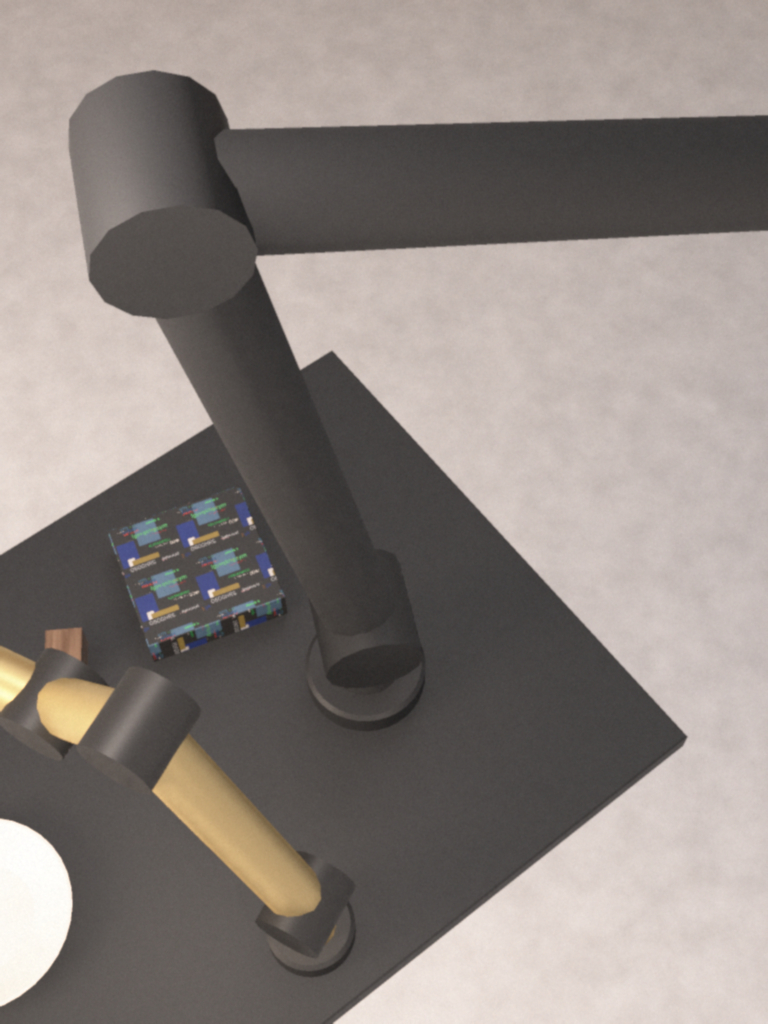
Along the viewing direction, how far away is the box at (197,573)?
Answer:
The box at (197,573) sits about 1.4 m away.
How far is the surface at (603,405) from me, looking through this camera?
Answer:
Approximately 2.5 m.
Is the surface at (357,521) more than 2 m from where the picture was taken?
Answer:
no
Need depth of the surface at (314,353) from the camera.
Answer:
The camera is 2.6 m from the surface at (314,353).
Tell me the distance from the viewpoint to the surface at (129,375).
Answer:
It's roughly 2.6 m from the lens.
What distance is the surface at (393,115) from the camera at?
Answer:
The camera is 2.9 m from the surface at (393,115).
